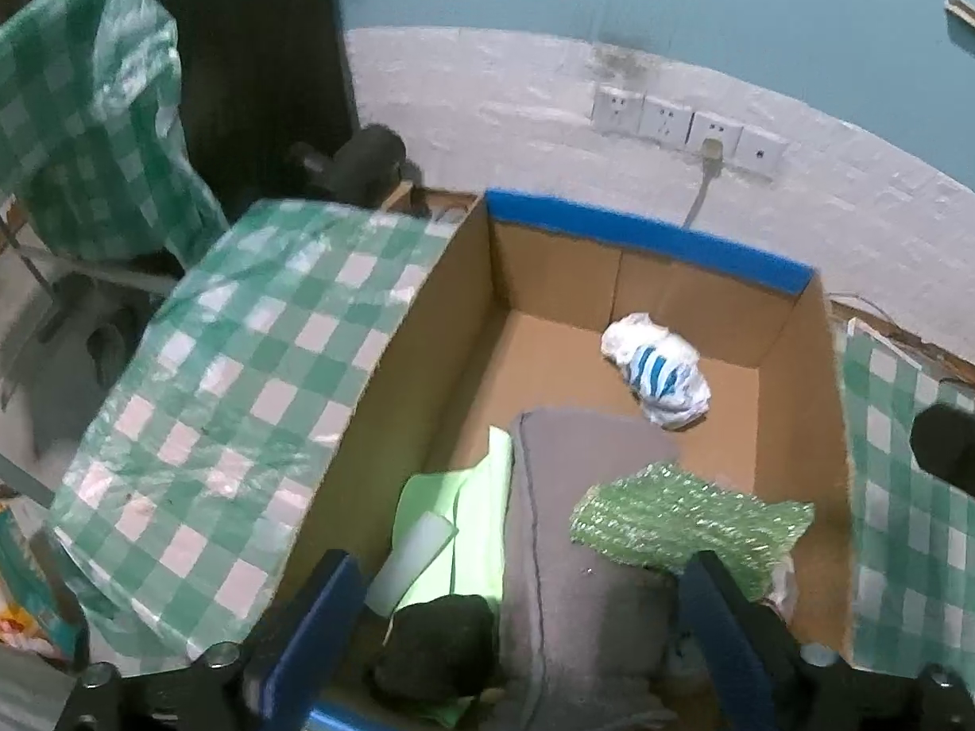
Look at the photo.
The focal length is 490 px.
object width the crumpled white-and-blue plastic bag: 5.1 cm
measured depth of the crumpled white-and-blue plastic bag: 29.2 cm
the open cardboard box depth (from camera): 24.6 cm
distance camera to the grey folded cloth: 24.2 cm
